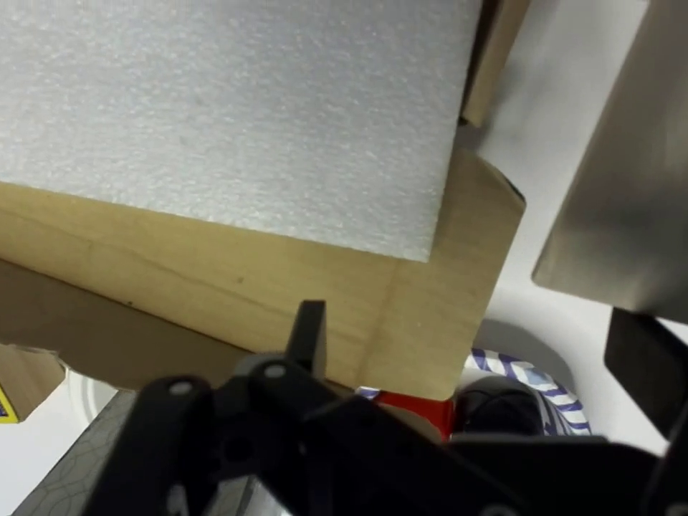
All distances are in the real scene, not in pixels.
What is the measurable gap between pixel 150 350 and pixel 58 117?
0.327 ft

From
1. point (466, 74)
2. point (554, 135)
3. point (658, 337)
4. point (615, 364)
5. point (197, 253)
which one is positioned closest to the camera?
point (658, 337)

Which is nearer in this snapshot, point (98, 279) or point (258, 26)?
point (258, 26)

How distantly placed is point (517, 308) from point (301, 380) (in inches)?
8.42

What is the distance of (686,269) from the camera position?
142 millimetres

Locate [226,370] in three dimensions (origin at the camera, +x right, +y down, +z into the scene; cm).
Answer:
(-4.8, 4.7, 22.0)

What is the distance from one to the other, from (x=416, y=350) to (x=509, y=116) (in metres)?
0.120

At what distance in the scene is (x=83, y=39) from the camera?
20.6cm

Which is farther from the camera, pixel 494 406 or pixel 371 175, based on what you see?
pixel 494 406

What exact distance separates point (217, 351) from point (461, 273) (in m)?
0.108

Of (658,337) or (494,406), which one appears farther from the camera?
(494,406)

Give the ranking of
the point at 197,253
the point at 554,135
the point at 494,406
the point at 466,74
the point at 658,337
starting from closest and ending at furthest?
the point at 658,337
the point at 466,74
the point at 197,253
the point at 554,135
the point at 494,406

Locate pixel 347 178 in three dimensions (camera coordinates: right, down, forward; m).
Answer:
(0.002, -0.031, 0.204)

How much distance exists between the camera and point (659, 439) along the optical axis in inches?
12.52

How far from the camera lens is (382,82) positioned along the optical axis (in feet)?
0.648

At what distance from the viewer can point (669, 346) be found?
0.412 ft

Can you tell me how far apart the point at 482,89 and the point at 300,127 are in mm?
72

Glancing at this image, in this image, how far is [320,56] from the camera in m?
0.198

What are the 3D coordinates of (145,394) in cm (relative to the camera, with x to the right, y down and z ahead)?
(-4.0, 2.8, 10.8)

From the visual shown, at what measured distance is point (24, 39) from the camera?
8.24 inches

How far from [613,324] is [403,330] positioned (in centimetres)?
8.7

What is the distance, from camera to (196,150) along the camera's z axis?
208mm

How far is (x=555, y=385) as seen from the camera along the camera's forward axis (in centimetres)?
27.7
